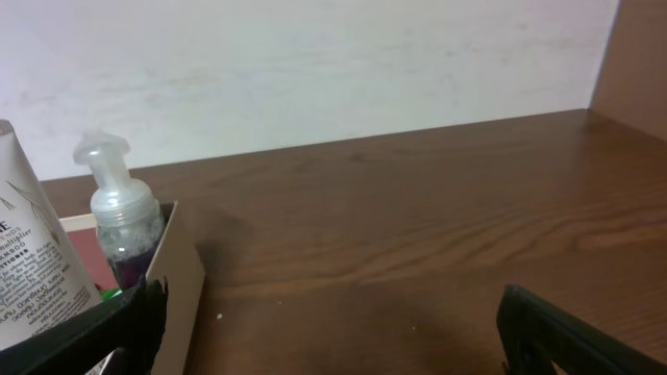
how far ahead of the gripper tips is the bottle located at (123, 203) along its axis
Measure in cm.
14.2 cm
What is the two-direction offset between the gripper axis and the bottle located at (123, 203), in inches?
5.9 in to the left; 1.6 in down
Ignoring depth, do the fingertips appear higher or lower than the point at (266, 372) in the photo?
higher
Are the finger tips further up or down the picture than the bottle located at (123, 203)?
down
